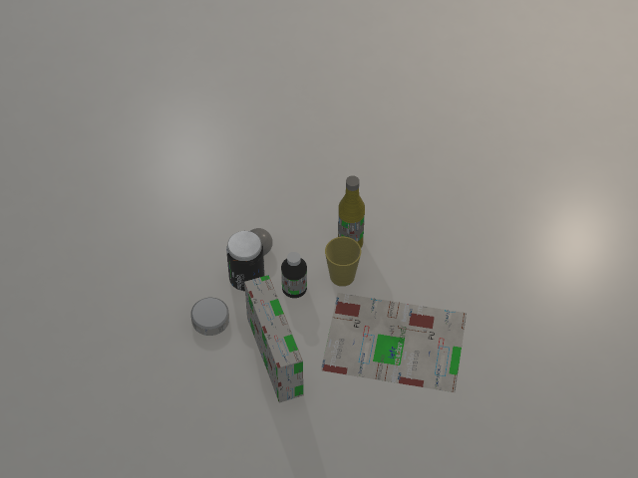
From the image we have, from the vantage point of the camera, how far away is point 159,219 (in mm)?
3114

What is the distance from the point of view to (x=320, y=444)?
276.1 cm

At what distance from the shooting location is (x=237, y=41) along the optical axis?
346.6 cm

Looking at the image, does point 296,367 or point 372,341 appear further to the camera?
point 372,341

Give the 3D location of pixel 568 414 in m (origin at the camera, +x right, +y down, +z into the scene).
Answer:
(0.537, 0.378, 2.804)

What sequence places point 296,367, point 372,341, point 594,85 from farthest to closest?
point 594,85 > point 372,341 > point 296,367

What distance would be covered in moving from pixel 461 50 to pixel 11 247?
4.177ft

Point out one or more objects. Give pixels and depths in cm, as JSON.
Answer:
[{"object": "bottle", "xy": [352, 212], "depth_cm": 293.9}]

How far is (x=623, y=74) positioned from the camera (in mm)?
3398

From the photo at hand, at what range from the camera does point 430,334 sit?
9.594 feet

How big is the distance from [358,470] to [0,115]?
133.1cm

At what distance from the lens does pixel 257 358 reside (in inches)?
113.65

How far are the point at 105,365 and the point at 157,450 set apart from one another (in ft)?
0.800

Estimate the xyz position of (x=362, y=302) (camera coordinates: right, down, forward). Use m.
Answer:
(0.099, 0.144, 2.974)

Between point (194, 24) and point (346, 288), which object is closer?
point (346, 288)

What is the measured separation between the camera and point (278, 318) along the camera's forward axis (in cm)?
277.3

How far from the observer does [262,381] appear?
285.1cm

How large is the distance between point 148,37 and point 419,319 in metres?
1.121
